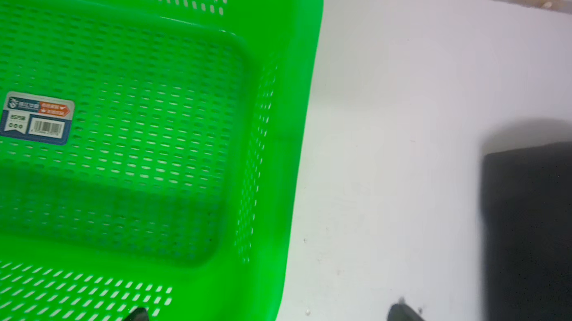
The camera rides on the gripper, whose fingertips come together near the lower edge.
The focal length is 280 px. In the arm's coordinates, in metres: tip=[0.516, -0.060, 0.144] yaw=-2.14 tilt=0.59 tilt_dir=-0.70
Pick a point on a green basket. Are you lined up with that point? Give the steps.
Green basket: at (156, 21)
Going straight down, the gripper lands at: (267, 284)
Error right in the picture ≈ -0.088 m
Error up in the picture ≈ 0.176 m
Picture right, in the arm's axes = (cos(yaw), sin(yaw)) = (cos(-2.14), sin(-2.14)) = (-0.539, -0.842)
Picture up, in the arm's axes = (-sin(yaw), cos(yaw)) = (0.842, -0.539)
Move = error right · picture right + error up · picture up = -0.088 · (-0.539, -0.842) + 0.176 · (0.842, -0.539) = (0.196, -0.021) m
Goal = tip + move = (0.516, -0.060) + (0.196, -0.021) = (0.712, -0.081) m
Length of the move = √(0.196² + (-0.021)²) = 0.197 m
Lined up (within 0.02 m)? 0.197 ≥ 0.02, so no
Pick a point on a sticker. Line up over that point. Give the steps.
Sticker: at (36, 117)
Going straight down, the gripper lands at: (267, 284)
Error right in the picture ≈ -0.180 m
Error up in the picture ≈ 0.099 m
Picture right, in the arm's axes = (cos(yaw), sin(yaw)) = (cos(-2.14), sin(-2.14)) = (-0.539, -0.842)
Picture up, in the arm's axes = (-sin(yaw), cos(yaw)) = (0.842, -0.539)
Move = error right · picture right + error up · picture up = -0.180 · (-0.539, -0.842) + 0.099 · (0.842, -0.539) = (0.180, 0.098) m
Goal = tip + move = (0.516, -0.060) + (0.180, 0.098) = (0.696, 0.038) m
Length of the move = √(0.180² + 0.098²) = 0.205 m
Lined up before the move (within 0.02 m)? 0.205 ≥ 0.02, so no
